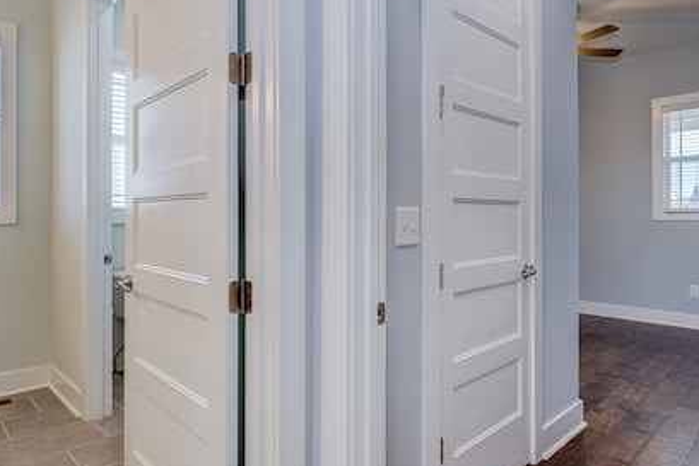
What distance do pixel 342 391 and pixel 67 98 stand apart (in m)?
2.53

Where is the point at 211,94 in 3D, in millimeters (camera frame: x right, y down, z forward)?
(-391, -386, 1253)

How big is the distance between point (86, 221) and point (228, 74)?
173 centimetres

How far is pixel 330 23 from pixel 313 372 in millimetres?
933

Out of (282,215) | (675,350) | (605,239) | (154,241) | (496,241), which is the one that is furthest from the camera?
(605,239)

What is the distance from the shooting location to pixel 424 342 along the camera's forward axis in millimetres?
1553

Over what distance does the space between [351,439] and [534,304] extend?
1.26 m

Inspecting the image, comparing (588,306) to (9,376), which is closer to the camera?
(9,376)

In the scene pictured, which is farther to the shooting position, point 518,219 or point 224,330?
point 518,219

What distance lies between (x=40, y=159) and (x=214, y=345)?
8.09 feet

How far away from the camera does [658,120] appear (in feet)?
17.4

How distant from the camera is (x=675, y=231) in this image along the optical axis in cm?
526

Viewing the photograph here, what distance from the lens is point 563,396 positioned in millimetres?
2490

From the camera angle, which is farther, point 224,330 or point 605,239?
point 605,239

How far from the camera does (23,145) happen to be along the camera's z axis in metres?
2.77

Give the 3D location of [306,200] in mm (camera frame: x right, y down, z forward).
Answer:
(-121, -87, 1237)

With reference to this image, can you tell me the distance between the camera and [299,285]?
1201 mm

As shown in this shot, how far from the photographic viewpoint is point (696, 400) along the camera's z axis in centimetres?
318

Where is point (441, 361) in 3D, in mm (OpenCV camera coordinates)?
(304, 438, 1648)

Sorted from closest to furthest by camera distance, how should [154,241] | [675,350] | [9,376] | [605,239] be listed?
[154,241]
[9,376]
[675,350]
[605,239]

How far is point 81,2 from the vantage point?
96.8 inches

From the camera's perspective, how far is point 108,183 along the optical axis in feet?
8.22

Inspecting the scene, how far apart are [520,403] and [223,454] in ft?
4.67
